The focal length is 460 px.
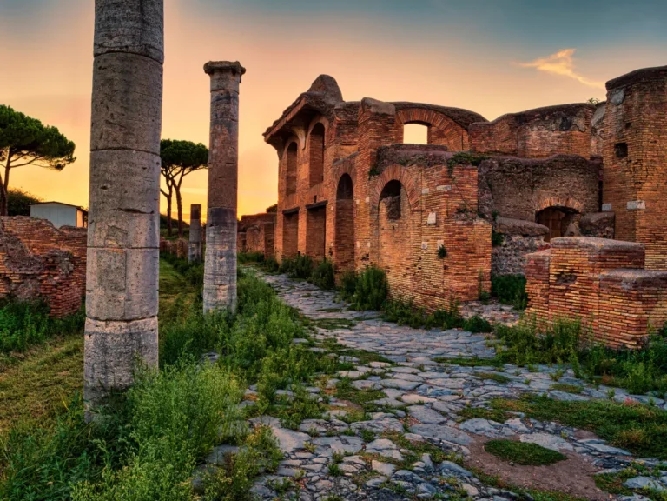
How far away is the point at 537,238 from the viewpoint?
9844 mm

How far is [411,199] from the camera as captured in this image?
10062 millimetres

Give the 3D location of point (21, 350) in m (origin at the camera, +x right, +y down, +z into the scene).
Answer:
(-4.55, 1.45, 6.71)

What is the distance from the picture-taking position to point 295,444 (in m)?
3.41

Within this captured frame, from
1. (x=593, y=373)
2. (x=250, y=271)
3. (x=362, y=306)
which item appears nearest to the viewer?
(x=593, y=373)

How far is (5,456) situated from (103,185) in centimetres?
201

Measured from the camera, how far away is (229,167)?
8906mm

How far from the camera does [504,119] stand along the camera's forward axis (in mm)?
15070

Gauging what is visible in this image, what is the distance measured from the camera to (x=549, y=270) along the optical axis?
6.86 meters

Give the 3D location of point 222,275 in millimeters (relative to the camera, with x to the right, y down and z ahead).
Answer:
(-2120, 474, 8820)

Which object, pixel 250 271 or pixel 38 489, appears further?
pixel 250 271

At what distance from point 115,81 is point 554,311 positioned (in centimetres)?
624

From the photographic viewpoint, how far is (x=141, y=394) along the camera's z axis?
3.48 meters

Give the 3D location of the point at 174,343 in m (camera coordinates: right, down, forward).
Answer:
(-2.03, 1.18, 5.88)

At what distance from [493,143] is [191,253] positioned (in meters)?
13.0

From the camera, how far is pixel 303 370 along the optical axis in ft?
17.1

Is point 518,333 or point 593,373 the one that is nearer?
point 593,373

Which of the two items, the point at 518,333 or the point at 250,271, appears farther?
the point at 250,271

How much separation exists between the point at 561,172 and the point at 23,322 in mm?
11865

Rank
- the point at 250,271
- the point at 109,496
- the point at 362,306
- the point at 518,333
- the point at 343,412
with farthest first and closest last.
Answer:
the point at 250,271
the point at 362,306
the point at 518,333
the point at 343,412
the point at 109,496

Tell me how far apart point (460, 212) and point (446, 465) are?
6400mm

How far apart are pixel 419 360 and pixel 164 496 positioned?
4321 mm

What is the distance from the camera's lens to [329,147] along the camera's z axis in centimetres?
1598
